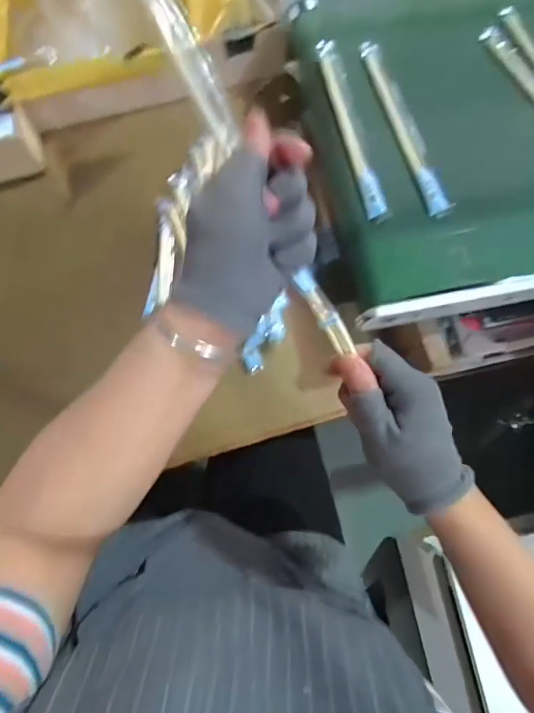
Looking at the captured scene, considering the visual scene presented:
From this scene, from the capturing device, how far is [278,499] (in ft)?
1.735

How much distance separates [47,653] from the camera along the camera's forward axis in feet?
0.756

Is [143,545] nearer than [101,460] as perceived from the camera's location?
No

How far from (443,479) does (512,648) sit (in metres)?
0.125

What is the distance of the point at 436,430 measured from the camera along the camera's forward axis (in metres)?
0.289

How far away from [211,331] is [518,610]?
0.902ft

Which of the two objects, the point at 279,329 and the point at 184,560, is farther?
the point at 279,329

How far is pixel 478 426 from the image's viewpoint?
1067 mm

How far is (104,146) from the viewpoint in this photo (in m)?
0.604

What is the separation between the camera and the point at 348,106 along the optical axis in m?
0.467

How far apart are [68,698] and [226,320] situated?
20.5 cm

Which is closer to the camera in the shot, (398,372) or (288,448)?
(398,372)

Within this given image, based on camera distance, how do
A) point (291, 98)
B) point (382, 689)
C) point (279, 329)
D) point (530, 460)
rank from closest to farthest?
point (382, 689) → point (279, 329) → point (291, 98) → point (530, 460)

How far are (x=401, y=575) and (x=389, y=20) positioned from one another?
1002mm

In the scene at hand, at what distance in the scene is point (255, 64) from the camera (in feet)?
1.846

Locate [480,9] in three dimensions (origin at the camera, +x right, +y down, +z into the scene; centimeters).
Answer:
(25.5, -41.4, 49.2)

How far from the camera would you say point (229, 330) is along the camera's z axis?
25.5 centimetres

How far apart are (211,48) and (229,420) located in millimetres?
482

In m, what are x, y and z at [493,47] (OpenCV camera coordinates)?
(0.268, -0.365, 0.489)

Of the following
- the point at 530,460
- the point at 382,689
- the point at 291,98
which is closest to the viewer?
the point at 382,689

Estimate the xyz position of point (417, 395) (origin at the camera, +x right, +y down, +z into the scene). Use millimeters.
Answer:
(103, 26, 283)

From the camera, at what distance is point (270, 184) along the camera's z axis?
0.255 meters

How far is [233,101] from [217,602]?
616mm
